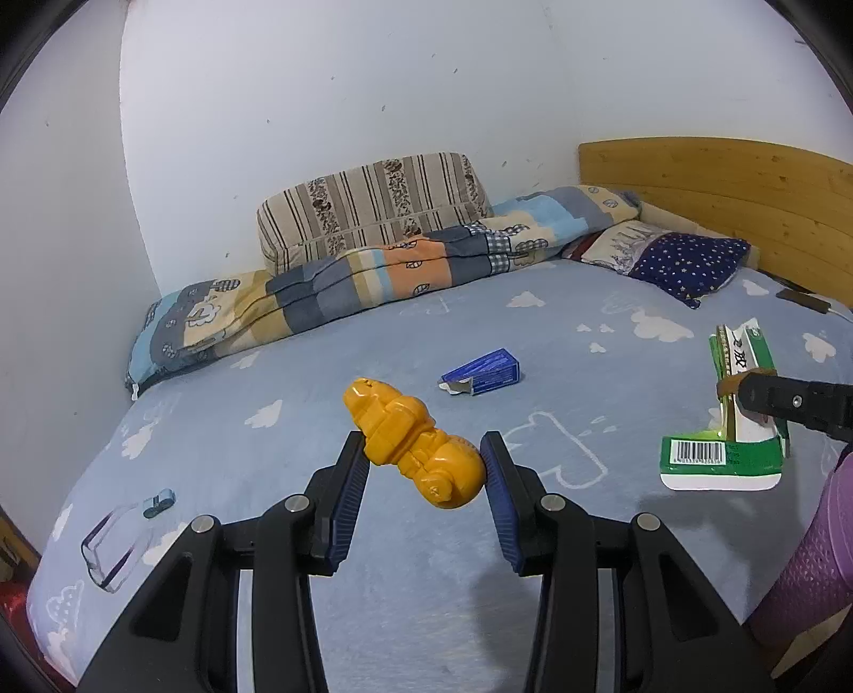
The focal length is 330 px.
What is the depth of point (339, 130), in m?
0.946
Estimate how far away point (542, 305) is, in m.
0.672
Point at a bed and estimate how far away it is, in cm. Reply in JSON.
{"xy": [532, 587], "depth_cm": 20.2}
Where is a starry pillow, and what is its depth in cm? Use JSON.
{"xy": [688, 262], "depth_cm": 57.3}
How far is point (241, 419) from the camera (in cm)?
51.2
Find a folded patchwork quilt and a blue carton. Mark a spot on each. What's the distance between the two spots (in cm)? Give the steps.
Folded patchwork quilt: at (373, 277), depth: about 83.7 cm
Blue carton: at (484, 371), depth: about 42.8 cm
Gap in the image plane: about 31.1 cm
Depth gap = 83.7 - 42.8 = 40.9 cm
Total distance = sqrt(gap in the image plane^2 + depth gap^2) = sqrt(31.1^2 + 40.9^2) = 51.4 cm
